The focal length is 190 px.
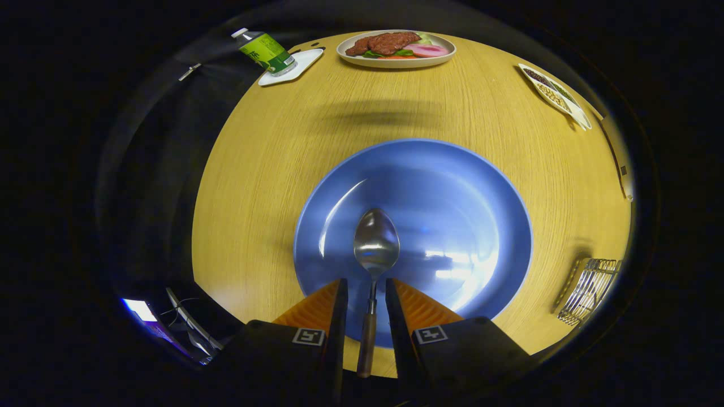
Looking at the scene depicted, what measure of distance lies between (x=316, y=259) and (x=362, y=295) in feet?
0.189

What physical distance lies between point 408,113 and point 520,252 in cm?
19.5

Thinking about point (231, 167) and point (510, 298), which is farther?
point (231, 167)

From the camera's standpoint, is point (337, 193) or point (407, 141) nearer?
point (407, 141)

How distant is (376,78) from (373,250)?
0.250 metres

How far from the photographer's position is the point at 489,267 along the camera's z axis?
0.434 feet

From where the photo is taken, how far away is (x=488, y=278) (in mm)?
130

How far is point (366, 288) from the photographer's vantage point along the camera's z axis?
0.518ft

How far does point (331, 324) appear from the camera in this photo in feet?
0.254

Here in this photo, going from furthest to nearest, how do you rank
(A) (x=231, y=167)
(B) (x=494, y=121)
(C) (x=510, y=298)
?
1. (A) (x=231, y=167)
2. (B) (x=494, y=121)
3. (C) (x=510, y=298)

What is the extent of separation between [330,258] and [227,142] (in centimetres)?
31.3

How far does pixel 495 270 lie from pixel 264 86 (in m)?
0.505

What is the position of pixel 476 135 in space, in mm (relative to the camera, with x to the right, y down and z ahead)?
(116, -92, 157)

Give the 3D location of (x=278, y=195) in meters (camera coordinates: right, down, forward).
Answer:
(-0.106, -0.021, 0.201)

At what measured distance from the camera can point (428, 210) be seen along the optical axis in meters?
0.154

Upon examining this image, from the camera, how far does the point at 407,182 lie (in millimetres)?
158

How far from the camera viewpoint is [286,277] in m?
0.189

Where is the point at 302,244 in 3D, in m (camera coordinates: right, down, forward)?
(-0.057, 0.034, 0.154)

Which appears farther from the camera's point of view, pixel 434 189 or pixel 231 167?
pixel 231 167

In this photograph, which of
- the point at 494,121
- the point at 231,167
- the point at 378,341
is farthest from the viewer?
the point at 231,167

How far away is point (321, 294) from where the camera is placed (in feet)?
0.374

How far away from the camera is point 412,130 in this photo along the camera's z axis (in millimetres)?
174

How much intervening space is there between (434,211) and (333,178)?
3.60 inches
